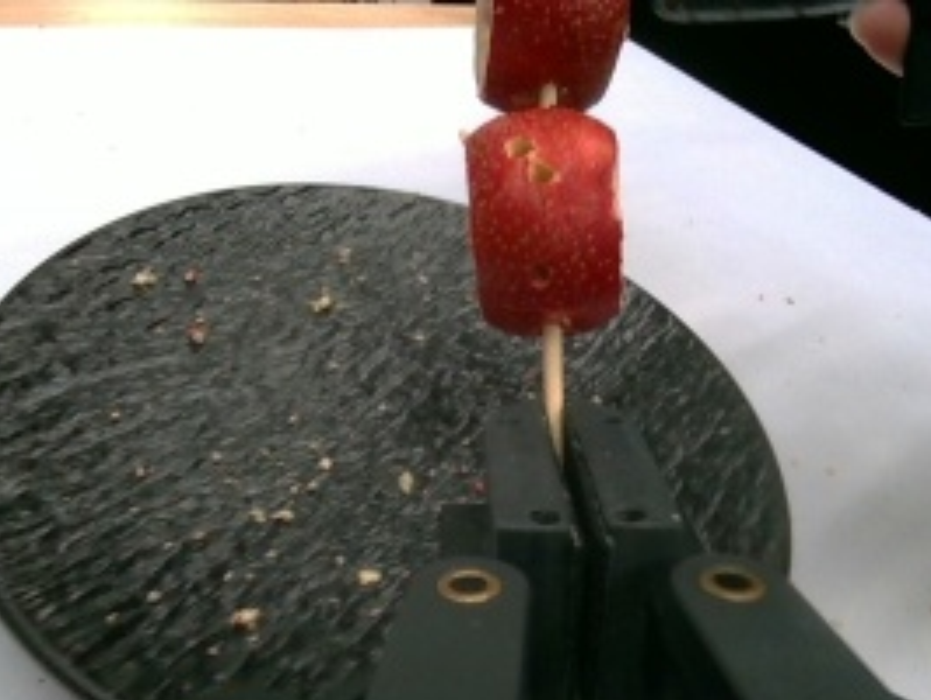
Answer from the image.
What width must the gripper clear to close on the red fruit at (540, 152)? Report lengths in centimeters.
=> 1.9
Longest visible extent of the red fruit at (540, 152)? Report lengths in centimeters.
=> 2.7
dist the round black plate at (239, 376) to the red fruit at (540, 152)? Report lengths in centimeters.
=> 13.4
